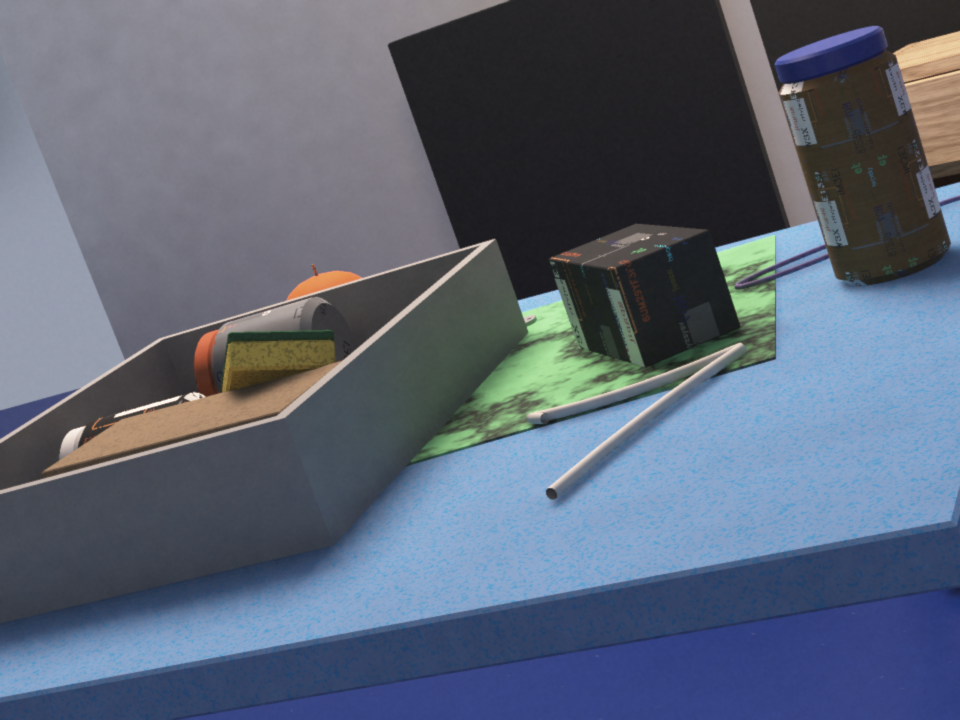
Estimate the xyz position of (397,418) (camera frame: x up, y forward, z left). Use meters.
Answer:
(-0.035, 1.040, 0.050)

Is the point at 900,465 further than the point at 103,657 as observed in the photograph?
No

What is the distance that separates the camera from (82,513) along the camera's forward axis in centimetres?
96.8

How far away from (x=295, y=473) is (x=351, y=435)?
0.07 metres

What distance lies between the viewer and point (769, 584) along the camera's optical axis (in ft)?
2.32

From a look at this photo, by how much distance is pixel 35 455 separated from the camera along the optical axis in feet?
3.89

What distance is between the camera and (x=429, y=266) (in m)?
1.29

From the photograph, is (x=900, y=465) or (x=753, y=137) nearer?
(x=900, y=465)

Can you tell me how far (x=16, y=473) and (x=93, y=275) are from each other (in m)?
5.27

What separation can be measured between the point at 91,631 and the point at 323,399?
0.18 meters

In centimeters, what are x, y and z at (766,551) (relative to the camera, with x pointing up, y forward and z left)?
(-7.9, 70.9, -11.8)

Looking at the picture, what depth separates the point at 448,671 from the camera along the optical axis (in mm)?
775

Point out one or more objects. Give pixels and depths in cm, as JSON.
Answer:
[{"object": "box", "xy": [645, 293], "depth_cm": 105.9}]

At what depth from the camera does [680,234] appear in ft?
3.56

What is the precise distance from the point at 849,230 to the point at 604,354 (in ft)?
0.58

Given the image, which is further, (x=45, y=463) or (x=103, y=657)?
(x=45, y=463)

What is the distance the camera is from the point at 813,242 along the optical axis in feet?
4.13

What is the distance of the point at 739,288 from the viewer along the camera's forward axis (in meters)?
1.18
